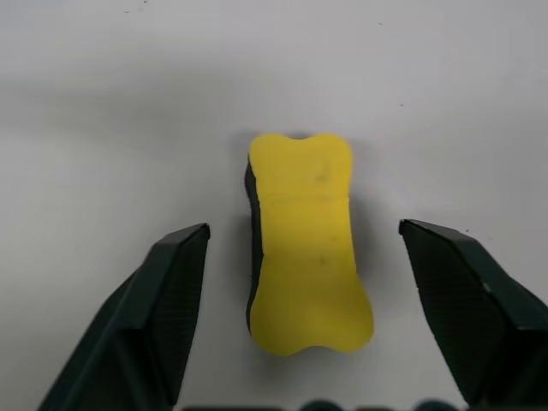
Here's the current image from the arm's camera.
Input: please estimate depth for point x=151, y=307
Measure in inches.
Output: About 2.4 inches.
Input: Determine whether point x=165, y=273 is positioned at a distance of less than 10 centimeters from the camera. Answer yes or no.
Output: Yes.
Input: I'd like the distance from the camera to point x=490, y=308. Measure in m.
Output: About 0.065 meters.
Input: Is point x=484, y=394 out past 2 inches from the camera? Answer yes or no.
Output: Yes.
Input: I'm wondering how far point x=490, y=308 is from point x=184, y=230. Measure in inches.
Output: About 2.8 inches.
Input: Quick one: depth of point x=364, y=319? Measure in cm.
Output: About 9.6 centimeters.
